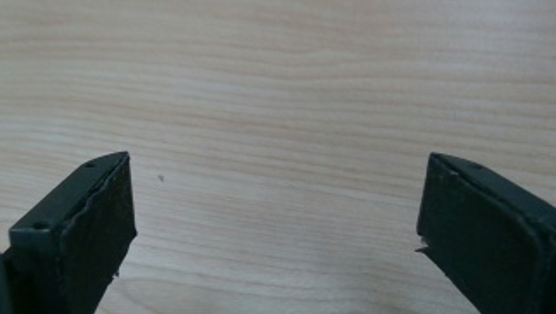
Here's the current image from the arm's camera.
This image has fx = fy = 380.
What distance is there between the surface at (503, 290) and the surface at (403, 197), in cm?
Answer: 7.1
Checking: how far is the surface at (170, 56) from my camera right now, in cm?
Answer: 19.4
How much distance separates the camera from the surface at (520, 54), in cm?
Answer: 18.2
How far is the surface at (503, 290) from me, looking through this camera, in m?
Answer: 0.074
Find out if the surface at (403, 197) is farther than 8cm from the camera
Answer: yes
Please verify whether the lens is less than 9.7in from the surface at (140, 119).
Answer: yes
